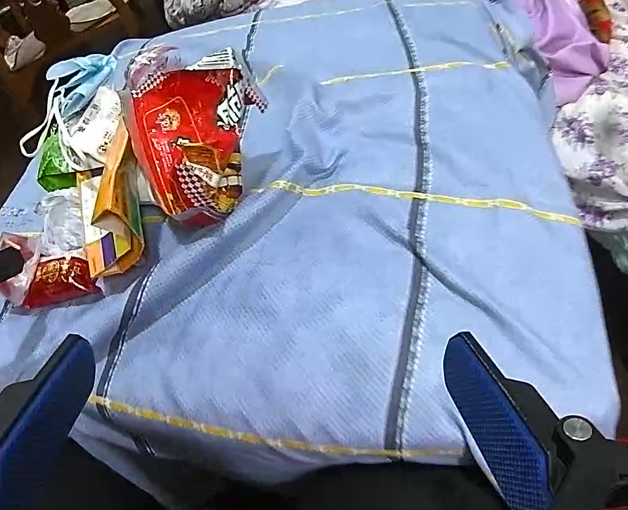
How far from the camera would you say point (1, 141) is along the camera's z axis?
5.236 ft

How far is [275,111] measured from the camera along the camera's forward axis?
0.337 metres

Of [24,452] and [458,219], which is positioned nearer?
[24,452]

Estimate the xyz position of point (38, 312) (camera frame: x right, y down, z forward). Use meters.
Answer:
(-0.199, 0.046, 0.268)

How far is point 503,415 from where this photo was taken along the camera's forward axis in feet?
0.285

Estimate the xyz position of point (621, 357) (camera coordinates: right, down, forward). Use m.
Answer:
(0.546, 0.193, 0.610)

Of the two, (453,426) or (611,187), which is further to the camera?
(611,187)

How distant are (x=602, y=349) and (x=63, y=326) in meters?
0.324

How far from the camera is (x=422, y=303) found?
219 mm

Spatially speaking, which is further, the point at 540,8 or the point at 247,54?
the point at 540,8

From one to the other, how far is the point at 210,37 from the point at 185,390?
1.386 feet

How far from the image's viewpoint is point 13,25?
113.2 cm

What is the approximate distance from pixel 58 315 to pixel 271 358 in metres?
0.161

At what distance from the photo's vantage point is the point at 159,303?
0.240 meters

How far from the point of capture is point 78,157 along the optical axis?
26.8 centimetres

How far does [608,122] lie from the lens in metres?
0.445

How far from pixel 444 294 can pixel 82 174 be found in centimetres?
25.7

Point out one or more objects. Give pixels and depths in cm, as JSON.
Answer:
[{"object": "red snack bag", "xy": [191, 146], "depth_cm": 23.3}]
